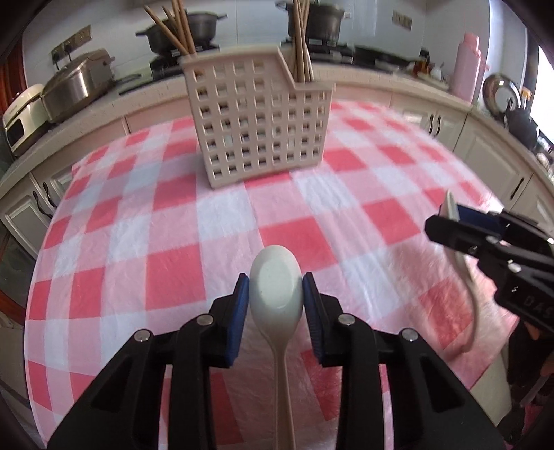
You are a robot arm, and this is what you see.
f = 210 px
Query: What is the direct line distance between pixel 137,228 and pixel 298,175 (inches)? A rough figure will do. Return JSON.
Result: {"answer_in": 8}
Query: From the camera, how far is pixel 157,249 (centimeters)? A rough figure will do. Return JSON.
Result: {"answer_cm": 18}
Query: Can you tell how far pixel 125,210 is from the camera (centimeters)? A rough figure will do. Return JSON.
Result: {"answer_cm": 22}
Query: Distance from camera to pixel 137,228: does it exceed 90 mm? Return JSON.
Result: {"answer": true}
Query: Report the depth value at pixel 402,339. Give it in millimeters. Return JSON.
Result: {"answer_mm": 63}
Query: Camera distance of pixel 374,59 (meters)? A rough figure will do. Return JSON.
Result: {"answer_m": 0.68}
